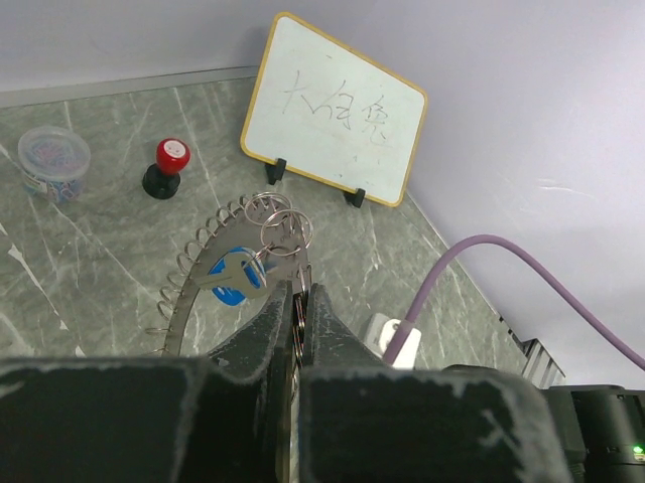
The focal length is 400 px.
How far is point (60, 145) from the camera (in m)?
0.389
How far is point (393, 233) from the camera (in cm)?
69.5
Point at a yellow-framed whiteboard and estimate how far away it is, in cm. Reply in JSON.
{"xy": [330, 111], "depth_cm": 60.7}
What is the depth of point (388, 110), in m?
0.657
